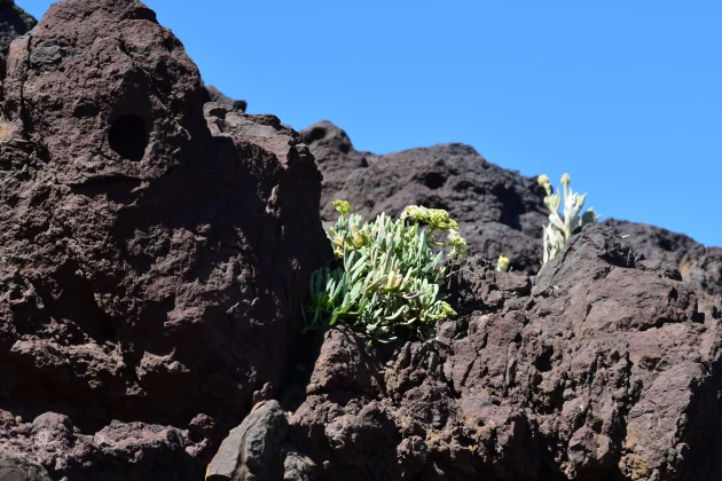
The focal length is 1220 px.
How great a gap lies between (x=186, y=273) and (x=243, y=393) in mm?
800

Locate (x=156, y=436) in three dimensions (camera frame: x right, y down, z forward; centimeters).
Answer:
(-115, 110, 682)

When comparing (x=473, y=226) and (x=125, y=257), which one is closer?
(x=125, y=257)

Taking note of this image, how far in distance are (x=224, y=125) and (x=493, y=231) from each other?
14.7 feet

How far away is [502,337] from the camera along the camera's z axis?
26.2ft

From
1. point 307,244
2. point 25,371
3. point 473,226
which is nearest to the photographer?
point 25,371

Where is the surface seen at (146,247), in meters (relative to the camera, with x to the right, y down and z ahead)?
(-1.26, 0.04, 7.15)

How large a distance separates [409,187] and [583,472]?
233 inches

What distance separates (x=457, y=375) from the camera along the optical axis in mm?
7920

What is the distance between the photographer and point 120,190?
7158 mm

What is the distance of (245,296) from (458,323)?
1.59 meters

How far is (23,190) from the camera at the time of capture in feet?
23.4

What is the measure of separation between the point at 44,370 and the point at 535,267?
6471mm

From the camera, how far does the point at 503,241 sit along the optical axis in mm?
12262

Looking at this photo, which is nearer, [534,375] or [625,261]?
[534,375]

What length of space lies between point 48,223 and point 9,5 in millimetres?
4895

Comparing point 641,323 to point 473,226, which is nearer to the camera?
point 641,323

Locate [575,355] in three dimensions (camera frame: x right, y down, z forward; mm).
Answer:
(1395, 748, 7911)

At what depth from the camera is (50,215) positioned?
23.2ft

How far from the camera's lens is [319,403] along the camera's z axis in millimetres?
7495

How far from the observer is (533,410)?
7.75 meters

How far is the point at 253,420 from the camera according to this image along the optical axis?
23.1 ft

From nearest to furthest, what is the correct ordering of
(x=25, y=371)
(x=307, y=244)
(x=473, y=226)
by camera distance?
(x=25, y=371)
(x=307, y=244)
(x=473, y=226)
